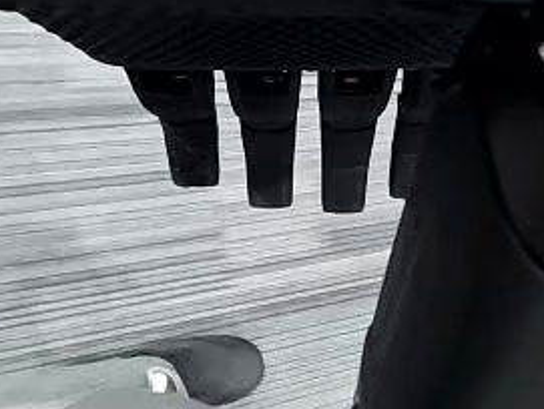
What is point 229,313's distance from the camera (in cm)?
57.8

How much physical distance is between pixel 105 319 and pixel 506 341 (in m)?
0.536

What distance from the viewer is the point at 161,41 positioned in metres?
0.077

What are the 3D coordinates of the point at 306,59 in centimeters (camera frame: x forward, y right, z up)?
(7.8, 0.5, 1.9)

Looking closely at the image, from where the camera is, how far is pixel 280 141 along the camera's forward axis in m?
0.164

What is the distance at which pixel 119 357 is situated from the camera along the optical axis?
0.551 metres

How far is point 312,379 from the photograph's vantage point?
590 millimetres

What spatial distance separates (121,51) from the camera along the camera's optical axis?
84mm

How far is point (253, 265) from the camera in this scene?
59.0 centimetres

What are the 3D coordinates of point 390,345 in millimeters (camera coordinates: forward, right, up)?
(64, 13, -15)

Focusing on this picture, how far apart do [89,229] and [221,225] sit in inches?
4.66

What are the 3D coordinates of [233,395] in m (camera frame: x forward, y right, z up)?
(0.568, -0.034, -0.178)

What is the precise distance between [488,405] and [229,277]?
0.532 metres

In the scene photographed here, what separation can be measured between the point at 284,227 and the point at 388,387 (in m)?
0.537

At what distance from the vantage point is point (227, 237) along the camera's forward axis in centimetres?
58.6

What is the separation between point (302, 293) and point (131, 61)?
52.5 cm

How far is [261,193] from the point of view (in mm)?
208

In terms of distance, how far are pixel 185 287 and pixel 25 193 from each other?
162 mm
